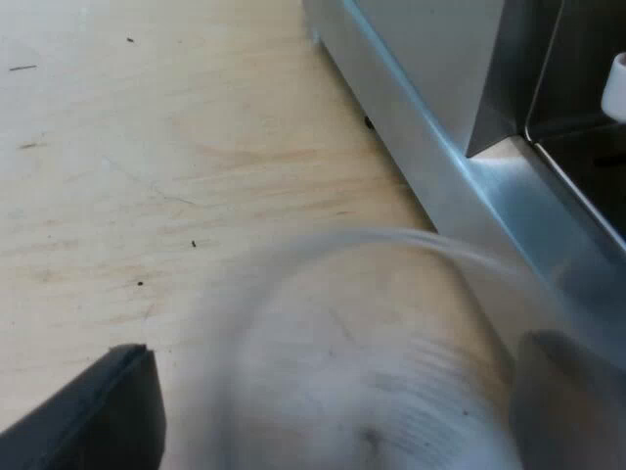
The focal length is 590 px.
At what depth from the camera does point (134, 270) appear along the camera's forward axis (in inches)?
8.58

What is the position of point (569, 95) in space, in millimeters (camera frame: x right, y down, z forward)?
(76, -47, 183)

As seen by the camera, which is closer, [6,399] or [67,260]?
[6,399]

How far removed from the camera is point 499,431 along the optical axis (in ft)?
0.608

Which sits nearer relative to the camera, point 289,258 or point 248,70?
point 289,258

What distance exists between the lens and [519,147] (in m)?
0.188

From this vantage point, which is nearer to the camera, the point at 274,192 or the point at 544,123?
the point at 544,123

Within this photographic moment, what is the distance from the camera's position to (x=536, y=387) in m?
0.110

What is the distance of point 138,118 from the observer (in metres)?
0.273

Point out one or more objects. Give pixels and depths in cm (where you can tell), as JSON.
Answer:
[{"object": "measuring glass", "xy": [372, 372]}, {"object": "espresso machine", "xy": [440, 147], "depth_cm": 20.0}, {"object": "bench", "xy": [147, 147], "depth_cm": 26.2}]

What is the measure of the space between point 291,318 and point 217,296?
28 mm

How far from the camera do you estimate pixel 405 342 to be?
0.204 m

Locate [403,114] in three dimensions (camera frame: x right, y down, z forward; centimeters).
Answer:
(3.1, -5.1, 22.3)

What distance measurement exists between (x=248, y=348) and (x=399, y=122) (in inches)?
4.01

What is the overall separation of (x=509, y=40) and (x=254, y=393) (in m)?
0.129

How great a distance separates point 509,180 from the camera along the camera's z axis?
0.182 m

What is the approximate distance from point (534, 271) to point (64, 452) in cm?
12.6

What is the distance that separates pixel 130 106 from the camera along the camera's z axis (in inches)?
10.98
